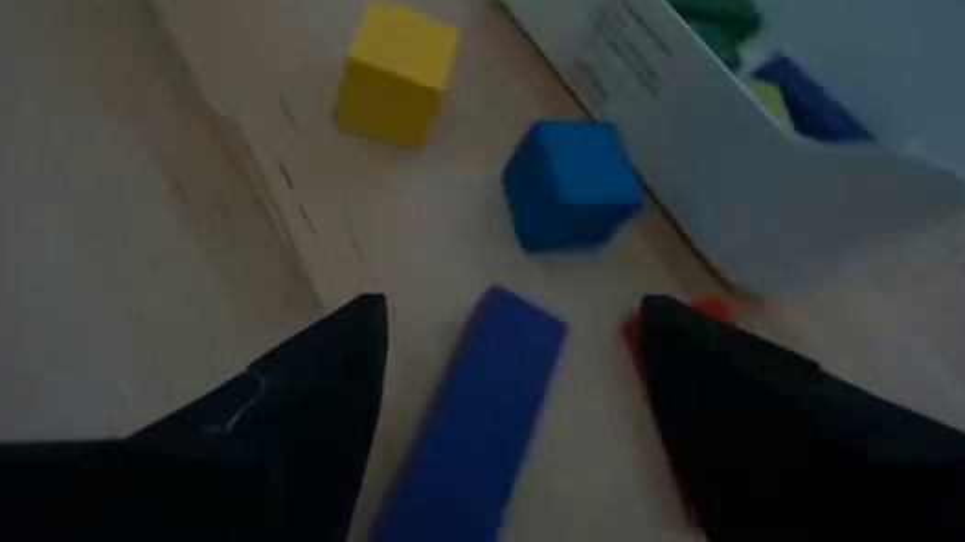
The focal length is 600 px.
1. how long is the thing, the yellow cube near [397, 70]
About 0.042 metres
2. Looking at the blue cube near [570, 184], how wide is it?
About 0.039 metres
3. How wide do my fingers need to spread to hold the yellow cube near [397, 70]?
About 0.030 metres
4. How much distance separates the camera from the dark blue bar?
About 0.142 metres
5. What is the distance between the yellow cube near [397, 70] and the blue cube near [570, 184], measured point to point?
About 0.059 metres
